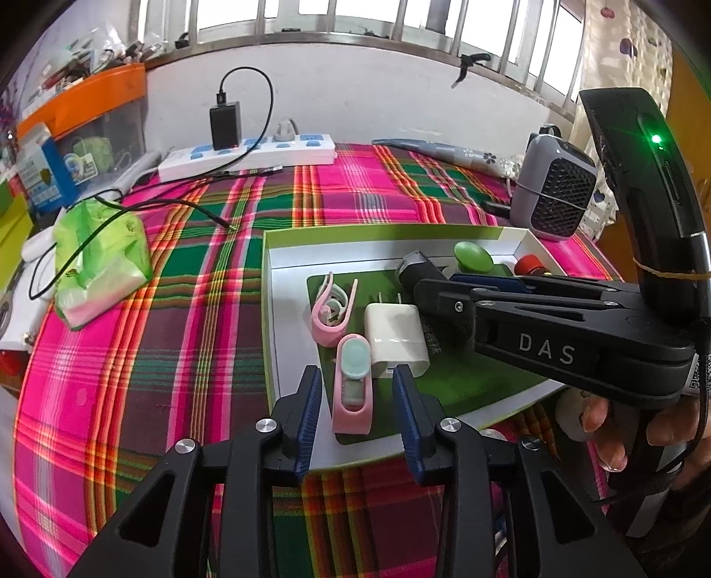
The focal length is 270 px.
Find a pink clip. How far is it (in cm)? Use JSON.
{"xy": [356, 422], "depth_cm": 11.4}
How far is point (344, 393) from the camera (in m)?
0.121
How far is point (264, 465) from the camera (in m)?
0.063
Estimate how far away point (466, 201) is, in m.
0.313
